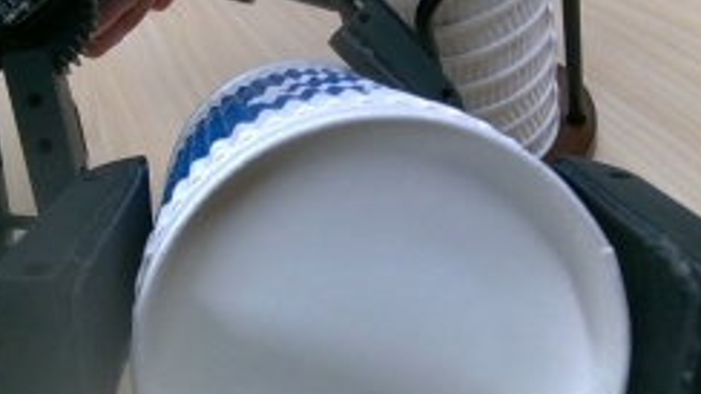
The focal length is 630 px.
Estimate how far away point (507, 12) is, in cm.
21.9
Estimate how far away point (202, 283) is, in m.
0.070
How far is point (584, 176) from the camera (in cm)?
9.0
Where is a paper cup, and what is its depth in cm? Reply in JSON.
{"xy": [380, 329], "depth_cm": 7.2}
